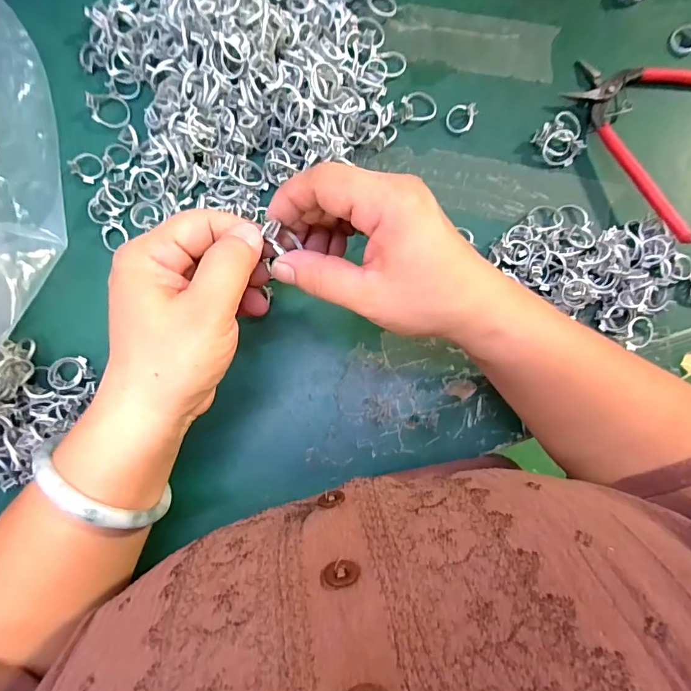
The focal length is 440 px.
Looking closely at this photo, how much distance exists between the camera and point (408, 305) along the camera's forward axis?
0.216 meters

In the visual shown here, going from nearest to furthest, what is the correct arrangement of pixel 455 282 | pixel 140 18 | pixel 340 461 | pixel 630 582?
pixel 630 582, pixel 455 282, pixel 340 461, pixel 140 18

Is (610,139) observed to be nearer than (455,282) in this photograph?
No

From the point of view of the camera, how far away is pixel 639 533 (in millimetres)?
168

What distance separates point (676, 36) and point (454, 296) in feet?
1.025

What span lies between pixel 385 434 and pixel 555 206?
0.203m

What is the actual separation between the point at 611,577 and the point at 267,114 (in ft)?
1.075

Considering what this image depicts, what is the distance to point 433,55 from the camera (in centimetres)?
34.8

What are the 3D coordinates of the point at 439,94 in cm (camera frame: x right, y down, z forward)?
(6.9, -17.9, 34.2)

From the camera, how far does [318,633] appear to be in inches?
5.48

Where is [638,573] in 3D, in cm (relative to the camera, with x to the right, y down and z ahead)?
(10.4, 8.1, 14.8)

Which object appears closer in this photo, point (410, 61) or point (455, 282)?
point (455, 282)

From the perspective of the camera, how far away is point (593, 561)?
5.98 inches

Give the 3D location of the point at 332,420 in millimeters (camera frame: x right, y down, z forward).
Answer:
(-9, 53, 303)

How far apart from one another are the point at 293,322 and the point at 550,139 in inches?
8.87

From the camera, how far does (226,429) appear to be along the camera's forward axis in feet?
0.988

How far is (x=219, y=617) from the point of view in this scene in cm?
14.6

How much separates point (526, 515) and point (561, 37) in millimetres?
355

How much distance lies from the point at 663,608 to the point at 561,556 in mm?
32

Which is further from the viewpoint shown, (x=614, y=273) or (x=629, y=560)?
(x=614, y=273)

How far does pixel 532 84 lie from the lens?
345 mm

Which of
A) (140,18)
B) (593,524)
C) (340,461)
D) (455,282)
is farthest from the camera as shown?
(140,18)

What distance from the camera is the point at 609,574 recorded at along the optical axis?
0.148 m
